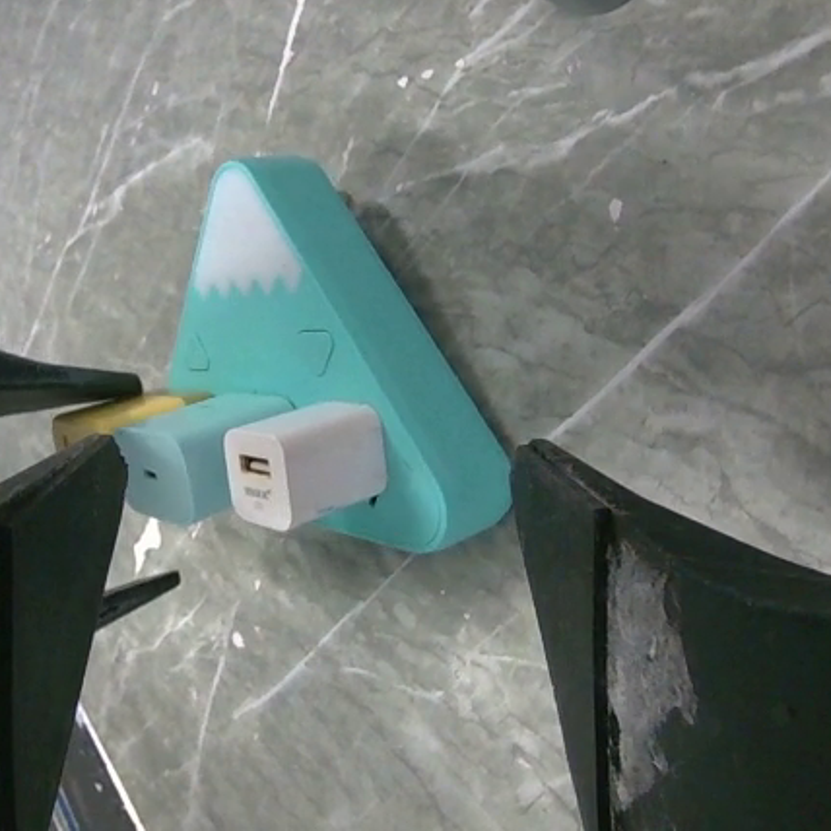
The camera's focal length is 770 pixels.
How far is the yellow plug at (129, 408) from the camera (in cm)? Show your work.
Physical span: about 4.5 cm
Endpoints: (53, 433), (183, 392)
Span in pixels = sqrt((183 - 53)^2 + (433 - 392)^2) = 136 px
Depth = focal length * physical span / span in pixels = 770 * 4.5 / 136 = 25.5 cm
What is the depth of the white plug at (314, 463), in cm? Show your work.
Physical span: about 4.2 cm
Endpoints: (230, 488), (382, 443)
Span in pixels = sqrt((382 - 230)^2 + (488 - 443)^2) = 159 px
Depth = focal length * physical span / span in pixels = 770 * 4.2 / 159 = 20.3 cm
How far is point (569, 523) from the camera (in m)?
0.103
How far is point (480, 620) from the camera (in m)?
0.226
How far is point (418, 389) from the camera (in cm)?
21.0
